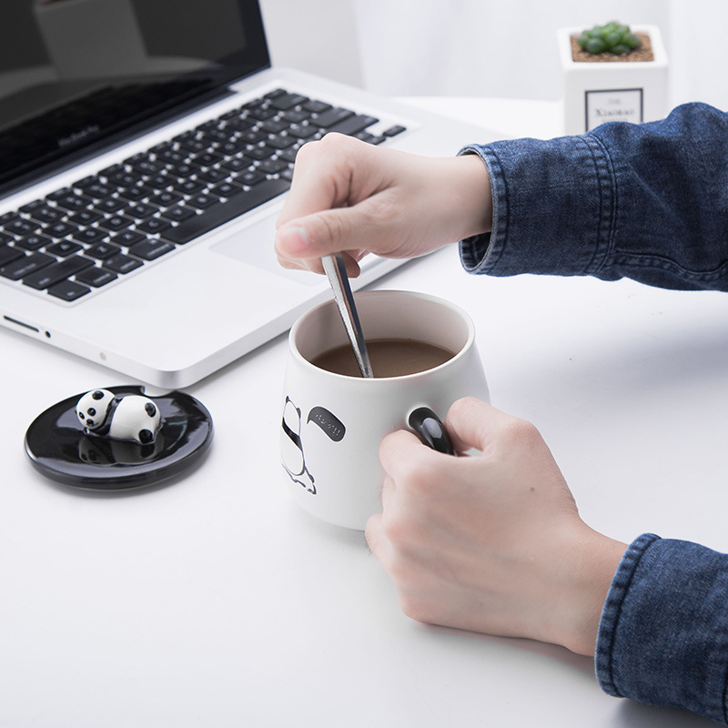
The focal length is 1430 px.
Prompt: 4 centimetres wide hole, the white ceramic mug pass or not
Reply YES or NO.
Response: NO

Prompt: how long is the panda figurine on lid actually, not in the image
Measure in cm.
Response: 4.3

Prompt: narrower than 20 centimetres, the denim cuff at (545, 208)? Reply YES or NO.
Response: YES

